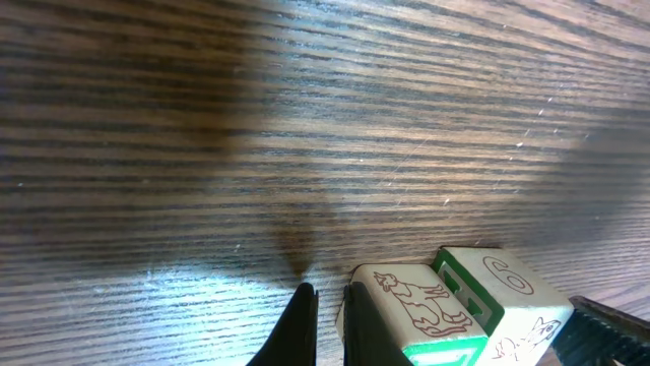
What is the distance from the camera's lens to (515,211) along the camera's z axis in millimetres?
117

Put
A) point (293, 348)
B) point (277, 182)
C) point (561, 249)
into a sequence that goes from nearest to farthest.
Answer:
point (293, 348) → point (277, 182) → point (561, 249)

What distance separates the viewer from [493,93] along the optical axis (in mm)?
91

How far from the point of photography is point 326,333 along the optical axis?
0.115 meters

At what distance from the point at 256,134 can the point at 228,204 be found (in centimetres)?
1.9

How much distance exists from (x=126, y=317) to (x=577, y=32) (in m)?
0.145

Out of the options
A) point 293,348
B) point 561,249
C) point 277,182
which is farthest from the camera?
point 561,249

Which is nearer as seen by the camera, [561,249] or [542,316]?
[542,316]

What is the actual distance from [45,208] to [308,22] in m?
0.068

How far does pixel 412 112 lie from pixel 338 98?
0.069 feet

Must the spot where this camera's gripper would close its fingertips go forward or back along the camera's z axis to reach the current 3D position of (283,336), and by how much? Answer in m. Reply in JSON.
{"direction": "back", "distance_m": 0.029}

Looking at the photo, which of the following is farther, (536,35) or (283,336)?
(536,35)

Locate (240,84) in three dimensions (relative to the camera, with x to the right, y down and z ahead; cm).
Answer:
(-1.8, -2.1, 7.0)

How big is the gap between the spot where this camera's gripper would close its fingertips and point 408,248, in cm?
3.3

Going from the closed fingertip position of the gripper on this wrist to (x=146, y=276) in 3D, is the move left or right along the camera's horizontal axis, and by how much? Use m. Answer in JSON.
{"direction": "left", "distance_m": 0.045}

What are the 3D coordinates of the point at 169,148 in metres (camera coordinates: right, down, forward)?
(-0.034, -0.008, 0.071)

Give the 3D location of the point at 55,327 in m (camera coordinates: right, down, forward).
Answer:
(-0.068, 0.036, 0.082)

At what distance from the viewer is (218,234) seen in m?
0.085

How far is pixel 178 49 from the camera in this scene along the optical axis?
0.208 ft

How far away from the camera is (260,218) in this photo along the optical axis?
8.6cm

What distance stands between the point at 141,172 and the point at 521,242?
13.0cm

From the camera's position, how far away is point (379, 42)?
0.245ft

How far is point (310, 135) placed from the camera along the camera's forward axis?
80 millimetres

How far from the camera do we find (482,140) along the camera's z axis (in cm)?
9.7

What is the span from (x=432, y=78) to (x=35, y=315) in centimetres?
11.4

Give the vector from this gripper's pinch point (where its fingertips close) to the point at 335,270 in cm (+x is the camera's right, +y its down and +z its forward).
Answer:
(0.4, -0.7, 0.8)

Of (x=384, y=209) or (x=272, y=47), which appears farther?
(x=384, y=209)
